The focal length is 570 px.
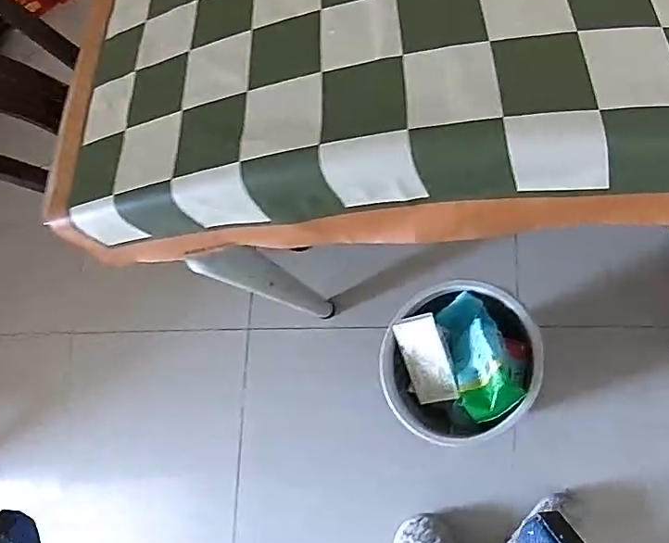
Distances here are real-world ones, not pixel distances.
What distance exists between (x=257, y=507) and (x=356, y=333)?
454mm

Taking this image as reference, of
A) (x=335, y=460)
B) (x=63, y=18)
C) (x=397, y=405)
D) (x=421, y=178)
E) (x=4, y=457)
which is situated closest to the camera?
(x=421, y=178)

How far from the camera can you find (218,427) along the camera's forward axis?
1.303m

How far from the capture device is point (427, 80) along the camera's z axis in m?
0.480

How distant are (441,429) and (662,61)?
666 millimetres

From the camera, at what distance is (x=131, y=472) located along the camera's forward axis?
4.440ft

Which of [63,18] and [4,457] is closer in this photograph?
[4,457]

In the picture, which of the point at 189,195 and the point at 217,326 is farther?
the point at 217,326

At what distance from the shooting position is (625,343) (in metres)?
1.031

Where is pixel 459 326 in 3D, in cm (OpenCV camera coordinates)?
(20.7, 8.8, 93.3)

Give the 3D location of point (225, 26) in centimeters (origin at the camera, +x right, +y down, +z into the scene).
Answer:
(-11.4, -27.8, 59.4)

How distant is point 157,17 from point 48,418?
1.317m

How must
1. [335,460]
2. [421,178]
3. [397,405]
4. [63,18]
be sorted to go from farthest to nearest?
[63,18] > [335,460] > [397,405] > [421,178]

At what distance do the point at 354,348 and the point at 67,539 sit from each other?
3.270 ft

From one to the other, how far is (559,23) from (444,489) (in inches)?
35.61

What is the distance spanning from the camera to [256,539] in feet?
3.870

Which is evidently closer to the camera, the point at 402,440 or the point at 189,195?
the point at 189,195

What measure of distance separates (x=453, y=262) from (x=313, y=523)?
2.092 feet

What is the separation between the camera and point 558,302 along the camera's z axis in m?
1.107

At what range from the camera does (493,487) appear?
1.040 meters

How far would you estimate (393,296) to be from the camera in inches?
49.11

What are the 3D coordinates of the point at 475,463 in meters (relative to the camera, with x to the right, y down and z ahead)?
(0.287, 0.373, 1.069)

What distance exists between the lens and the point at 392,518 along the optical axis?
1094 mm
